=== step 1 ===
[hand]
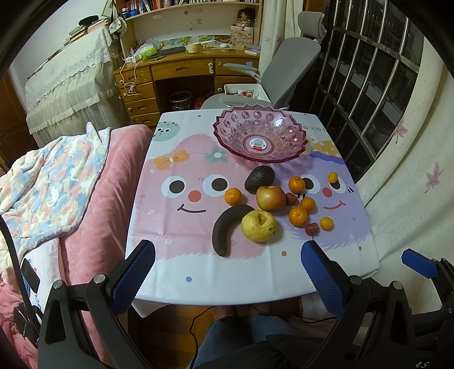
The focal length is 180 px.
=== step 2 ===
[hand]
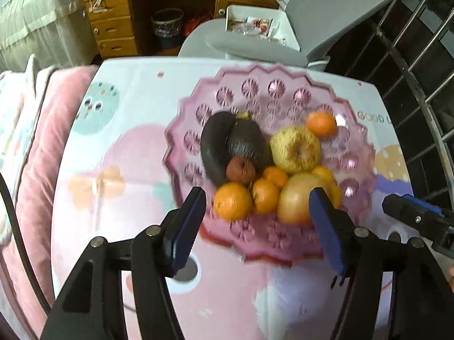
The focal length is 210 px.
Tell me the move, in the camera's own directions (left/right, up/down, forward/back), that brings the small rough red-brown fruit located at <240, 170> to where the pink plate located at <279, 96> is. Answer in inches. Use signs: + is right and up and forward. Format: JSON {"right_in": 2.1, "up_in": 4.0, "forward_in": 4.2}
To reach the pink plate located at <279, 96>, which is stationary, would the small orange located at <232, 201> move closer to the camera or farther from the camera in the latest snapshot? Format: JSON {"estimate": "farther"}
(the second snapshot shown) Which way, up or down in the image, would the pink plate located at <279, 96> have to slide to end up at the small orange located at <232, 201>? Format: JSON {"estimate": "down"}
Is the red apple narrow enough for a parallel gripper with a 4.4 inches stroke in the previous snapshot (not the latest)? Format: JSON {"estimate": true}
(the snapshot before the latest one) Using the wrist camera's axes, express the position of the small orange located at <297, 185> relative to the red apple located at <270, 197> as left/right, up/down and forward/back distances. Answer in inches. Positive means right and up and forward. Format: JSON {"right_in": 3.3, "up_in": 1.2, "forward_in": 1.9}
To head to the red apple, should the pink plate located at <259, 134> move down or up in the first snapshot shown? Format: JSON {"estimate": "down"}
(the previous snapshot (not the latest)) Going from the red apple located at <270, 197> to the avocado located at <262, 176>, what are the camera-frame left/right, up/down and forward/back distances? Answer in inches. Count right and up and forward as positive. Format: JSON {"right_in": -0.3, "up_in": 2.0, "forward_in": 1.6}
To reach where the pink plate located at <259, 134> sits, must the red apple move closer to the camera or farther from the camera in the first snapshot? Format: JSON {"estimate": "farther"}
